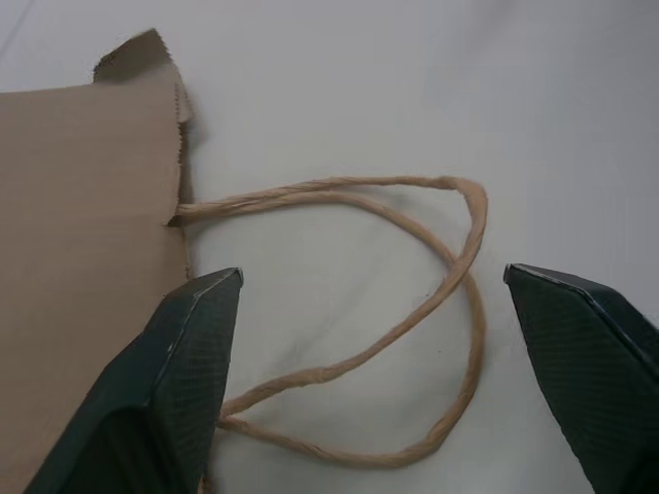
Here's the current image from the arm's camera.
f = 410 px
Do you think the surface at (448, 433) or the surface at (261, 207) is closer to the camera?
surface at (448, 433)
Is the surface at (358, 199) more than 0.06 meters from where the picture was taken? Reply YES or NO.
YES
The surface at (193, 173) — depth? (Unit: m) Number only.
0.158
what is distance of the surface at (172, 357) to the camera
(Unit: m) Number only.
0.061
